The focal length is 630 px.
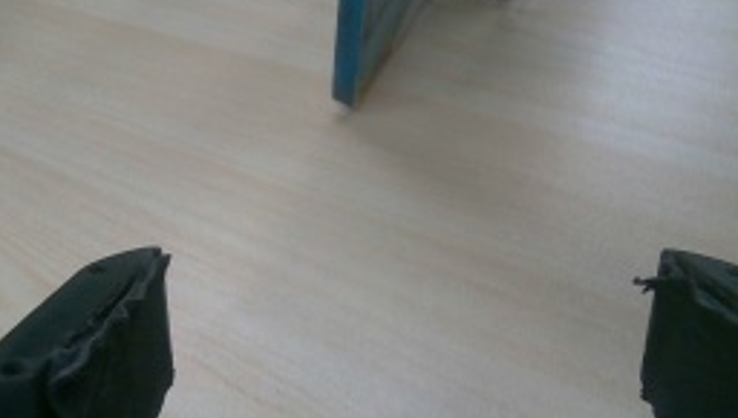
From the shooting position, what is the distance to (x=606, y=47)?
229mm

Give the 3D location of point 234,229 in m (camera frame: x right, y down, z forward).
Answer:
(-0.041, 0.006, 0.189)

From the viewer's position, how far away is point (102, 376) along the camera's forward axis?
6.9 centimetres

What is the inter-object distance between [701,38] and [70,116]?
0.23 m

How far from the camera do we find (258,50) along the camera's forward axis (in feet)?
0.83

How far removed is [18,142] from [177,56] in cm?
7.0

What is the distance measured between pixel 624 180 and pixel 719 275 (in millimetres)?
108

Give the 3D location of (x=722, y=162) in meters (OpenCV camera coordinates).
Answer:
(0.103, -0.013, 0.187)

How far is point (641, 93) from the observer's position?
21.1 centimetres

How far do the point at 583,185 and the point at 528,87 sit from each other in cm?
4.8

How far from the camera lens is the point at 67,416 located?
0.205 ft

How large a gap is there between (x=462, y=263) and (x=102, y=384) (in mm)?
117

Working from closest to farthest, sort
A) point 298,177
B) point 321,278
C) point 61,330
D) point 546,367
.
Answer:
point 61,330, point 546,367, point 321,278, point 298,177

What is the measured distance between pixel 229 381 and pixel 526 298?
0.08 m

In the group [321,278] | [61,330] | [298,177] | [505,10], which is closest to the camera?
[61,330]

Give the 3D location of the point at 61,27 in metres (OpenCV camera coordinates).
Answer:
(-0.140, -0.082, 0.283)

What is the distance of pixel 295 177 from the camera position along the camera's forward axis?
0.660 feet

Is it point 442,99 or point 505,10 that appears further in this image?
point 505,10

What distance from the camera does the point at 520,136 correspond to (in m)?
0.20

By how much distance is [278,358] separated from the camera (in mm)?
158

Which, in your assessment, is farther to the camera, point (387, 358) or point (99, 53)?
point (99, 53)

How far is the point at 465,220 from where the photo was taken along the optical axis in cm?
18.3

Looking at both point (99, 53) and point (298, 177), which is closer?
point (298, 177)
